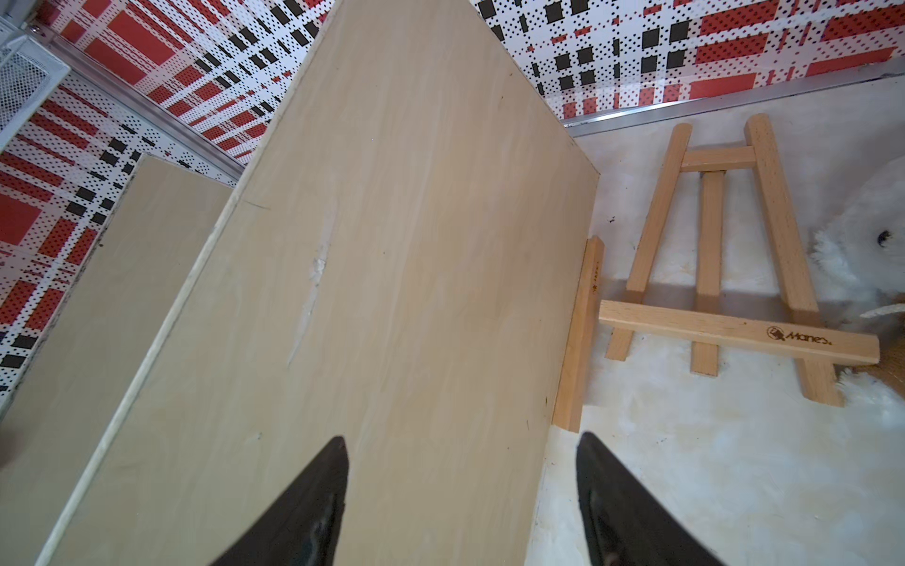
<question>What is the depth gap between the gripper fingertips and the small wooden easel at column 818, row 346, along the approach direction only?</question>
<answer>I'd say 14.0 centimeters.</answer>
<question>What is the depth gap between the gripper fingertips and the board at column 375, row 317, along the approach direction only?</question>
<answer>I'd say 10.3 centimeters.</answer>
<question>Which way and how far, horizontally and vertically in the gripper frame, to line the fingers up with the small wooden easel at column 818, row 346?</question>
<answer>In gripper coordinates, pointing the fingers straight at the small wooden easel at column 818, row 346 calls for a shift of 28.5 centimeters right and 6.9 centimeters down.</answer>
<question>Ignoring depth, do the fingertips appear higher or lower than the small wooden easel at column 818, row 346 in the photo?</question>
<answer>The fingertips are lower in the photo.</answer>
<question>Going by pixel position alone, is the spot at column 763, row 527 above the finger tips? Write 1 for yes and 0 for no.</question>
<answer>0.</answer>
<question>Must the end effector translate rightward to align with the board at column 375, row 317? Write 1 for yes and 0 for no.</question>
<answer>0</answer>
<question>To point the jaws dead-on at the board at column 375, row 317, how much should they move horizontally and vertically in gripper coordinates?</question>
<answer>The sideways and vertical offset from the gripper's axis to the board at column 375, row 317 is 5.1 centimeters left and 2.0 centimeters down.</answer>
